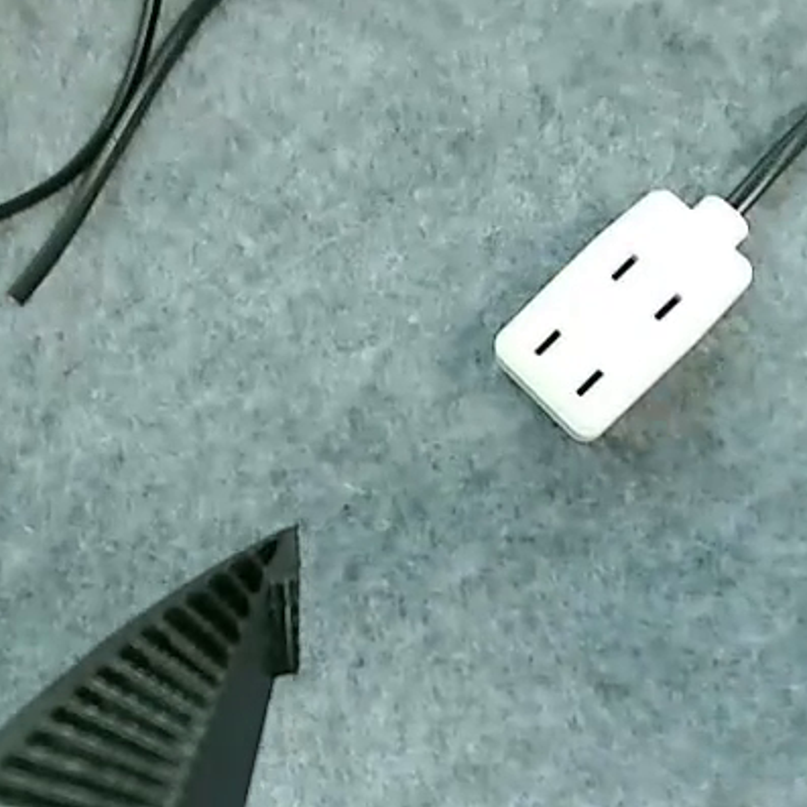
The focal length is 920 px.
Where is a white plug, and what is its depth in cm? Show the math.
Location: (633, 303)
Opposite edges: (535, 398), (731, 207)
Span in the image = √((731 - 535)² + (398 - 207)²) = 274 px
Actual span ≈ 5.6 cm
Depth = focal length · actual span / span in the image = 920 · 5.6 / 274 = 18.8 cm
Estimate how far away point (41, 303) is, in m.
0.244
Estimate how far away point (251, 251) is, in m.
0.229
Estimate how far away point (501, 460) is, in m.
0.211
